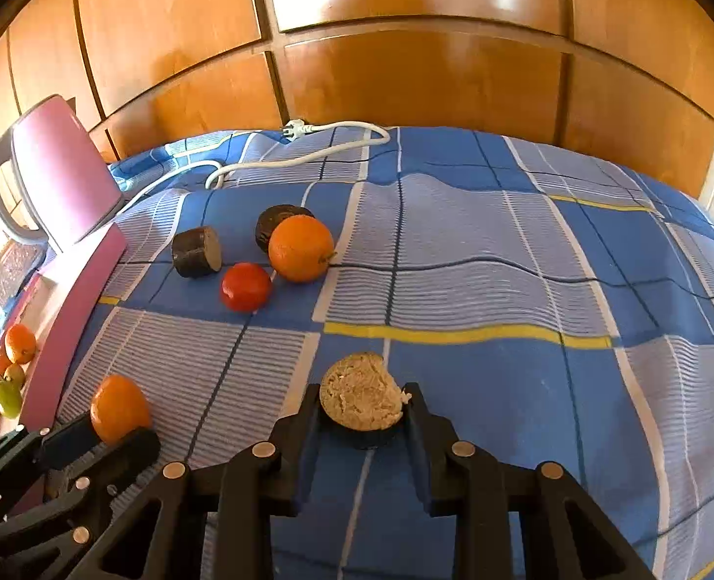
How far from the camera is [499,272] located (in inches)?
6.39

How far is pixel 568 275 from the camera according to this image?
154 mm

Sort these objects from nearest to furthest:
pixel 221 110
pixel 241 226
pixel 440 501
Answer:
pixel 440 501
pixel 241 226
pixel 221 110

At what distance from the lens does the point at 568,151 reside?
290 millimetres

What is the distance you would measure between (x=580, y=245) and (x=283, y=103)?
38.9cm

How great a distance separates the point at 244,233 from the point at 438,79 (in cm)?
30.2

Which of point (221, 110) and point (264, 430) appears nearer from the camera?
point (264, 430)

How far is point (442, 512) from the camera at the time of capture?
0.059 meters

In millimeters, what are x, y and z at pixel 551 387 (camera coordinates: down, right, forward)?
(42, 87, 109)

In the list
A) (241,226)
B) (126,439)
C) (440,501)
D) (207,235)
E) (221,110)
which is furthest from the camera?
(221,110)

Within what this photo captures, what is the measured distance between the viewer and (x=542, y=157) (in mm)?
271

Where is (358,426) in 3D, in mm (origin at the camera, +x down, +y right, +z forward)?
(44, 1, 91)

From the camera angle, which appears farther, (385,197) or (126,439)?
(385,197)

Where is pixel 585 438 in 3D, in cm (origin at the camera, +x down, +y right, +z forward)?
(6.0, 9.6, 8.8)

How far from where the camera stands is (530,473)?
0.206 ft

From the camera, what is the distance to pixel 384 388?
0.327ft

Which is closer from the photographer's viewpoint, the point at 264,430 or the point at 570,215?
the point at 264,430

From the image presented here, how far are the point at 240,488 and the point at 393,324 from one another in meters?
0.106

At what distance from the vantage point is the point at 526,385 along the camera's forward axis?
4.43 inches

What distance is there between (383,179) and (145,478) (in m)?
0.265

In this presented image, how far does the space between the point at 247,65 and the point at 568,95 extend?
0.431 metres

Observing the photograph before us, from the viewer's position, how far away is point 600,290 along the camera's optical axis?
0.142 meters

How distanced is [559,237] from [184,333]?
0.256m
